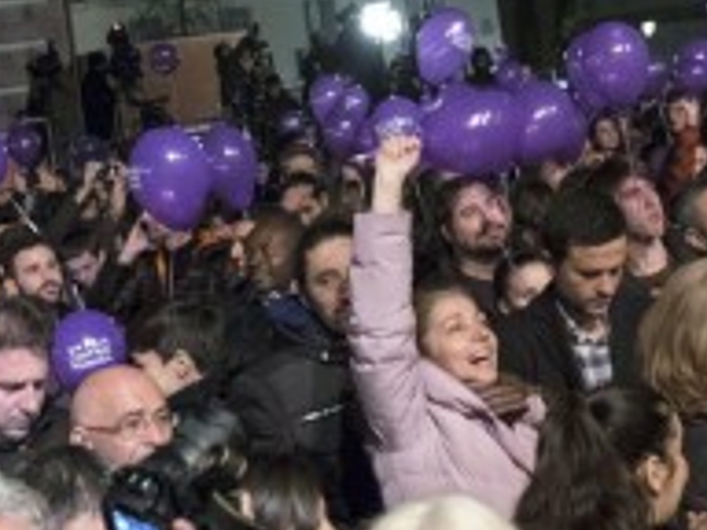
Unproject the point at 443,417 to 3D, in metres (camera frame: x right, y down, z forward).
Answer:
(0.18, 0.31, 5.00)

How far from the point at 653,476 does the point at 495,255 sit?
2.90m

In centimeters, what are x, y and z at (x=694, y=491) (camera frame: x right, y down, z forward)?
(61, 41, 442)

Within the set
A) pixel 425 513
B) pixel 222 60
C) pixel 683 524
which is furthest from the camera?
pixel 222 60

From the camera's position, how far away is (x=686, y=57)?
13.2m

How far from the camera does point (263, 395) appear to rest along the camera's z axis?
19.5 feet

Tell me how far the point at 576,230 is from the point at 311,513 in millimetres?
2669

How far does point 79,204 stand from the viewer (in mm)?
10683

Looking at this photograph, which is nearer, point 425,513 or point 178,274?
point 425,513

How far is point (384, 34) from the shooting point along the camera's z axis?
112 ft

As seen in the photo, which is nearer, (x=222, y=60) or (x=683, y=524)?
(x=683, y=524)

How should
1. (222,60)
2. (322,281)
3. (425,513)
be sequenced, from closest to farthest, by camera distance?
(425,513)
(322,281)
(222,60)

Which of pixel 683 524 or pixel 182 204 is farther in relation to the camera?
pixel 182 204

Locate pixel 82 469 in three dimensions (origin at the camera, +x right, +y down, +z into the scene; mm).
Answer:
(-464, 351, 4293)

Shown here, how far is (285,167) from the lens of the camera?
1063 centimetres

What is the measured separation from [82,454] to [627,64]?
274 inches

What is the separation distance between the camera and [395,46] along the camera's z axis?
38337mm

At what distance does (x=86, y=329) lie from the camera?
676 centimetres

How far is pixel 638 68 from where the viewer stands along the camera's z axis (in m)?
11.0

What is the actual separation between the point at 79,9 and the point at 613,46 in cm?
4595

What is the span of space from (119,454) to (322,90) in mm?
9724

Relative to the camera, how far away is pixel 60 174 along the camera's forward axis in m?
15.0

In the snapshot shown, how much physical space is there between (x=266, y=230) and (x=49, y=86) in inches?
535
